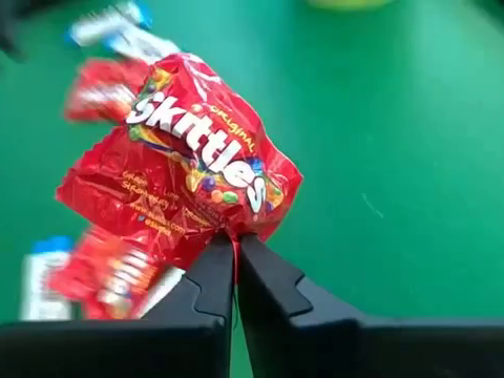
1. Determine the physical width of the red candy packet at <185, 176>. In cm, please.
approx. 6.0 cm
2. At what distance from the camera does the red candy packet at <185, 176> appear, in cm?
approx. 10.9 cm
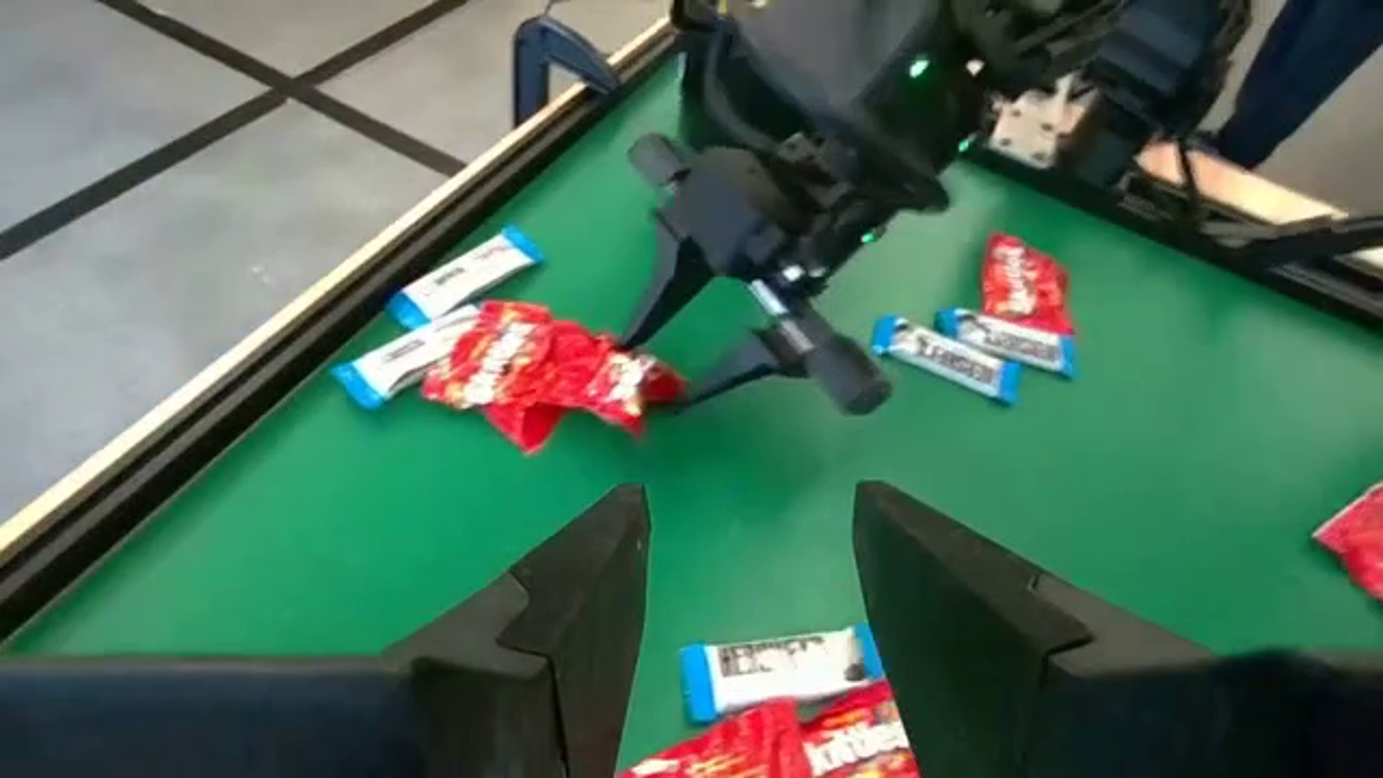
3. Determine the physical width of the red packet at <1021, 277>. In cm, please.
approx. 6.3 cm
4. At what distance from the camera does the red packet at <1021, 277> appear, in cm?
approx. 49.3 cm
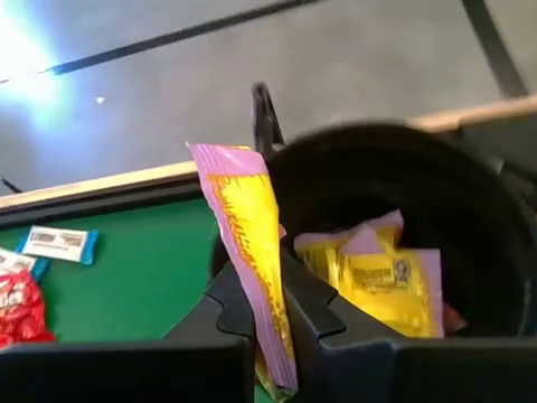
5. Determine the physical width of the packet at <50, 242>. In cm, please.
approx. 3.0 cm
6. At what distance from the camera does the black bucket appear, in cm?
approx. 23.0 cm
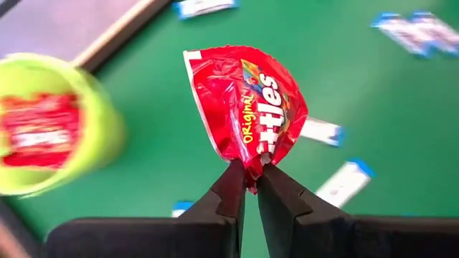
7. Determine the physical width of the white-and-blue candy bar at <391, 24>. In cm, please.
approx. 3.7 cm
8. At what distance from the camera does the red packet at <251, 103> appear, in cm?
approx. 11.0 cm
